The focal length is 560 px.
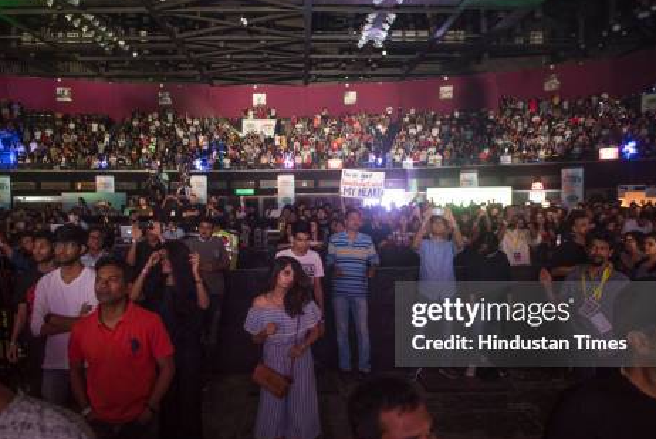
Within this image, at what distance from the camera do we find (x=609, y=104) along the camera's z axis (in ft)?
79.4

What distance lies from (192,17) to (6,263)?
48.3ft

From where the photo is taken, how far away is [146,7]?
64.3 ft

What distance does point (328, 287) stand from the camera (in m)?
7.53

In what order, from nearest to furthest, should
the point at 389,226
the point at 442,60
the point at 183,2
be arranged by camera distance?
the point at 389,226, the point at 183,2, the point at 442,60

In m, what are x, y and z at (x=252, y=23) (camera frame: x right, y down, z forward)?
(-2.92, -7.51, 21.40)

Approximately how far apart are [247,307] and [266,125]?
75.8 feet

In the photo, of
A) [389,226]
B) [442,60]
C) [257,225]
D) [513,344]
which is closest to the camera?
[513,344]

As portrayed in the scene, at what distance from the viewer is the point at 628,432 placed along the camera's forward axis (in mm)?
2076

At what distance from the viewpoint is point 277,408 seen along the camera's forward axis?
4275mm

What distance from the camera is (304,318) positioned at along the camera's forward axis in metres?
4.48

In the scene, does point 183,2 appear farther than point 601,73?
No

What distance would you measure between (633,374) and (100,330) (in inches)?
112

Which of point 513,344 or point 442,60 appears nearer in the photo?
point 513,344

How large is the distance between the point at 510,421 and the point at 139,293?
3785 millimetres

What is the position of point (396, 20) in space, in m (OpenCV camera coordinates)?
(3.07, -8.90, 25.16)

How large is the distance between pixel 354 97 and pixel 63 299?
28023 millimetres

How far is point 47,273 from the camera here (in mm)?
4761

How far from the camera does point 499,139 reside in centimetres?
2583

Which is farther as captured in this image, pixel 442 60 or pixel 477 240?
pixel 442 60

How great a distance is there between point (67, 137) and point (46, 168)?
2461 mm

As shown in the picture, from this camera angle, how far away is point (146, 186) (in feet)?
76.5

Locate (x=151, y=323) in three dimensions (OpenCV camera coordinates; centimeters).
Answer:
(-111, 65, 347)
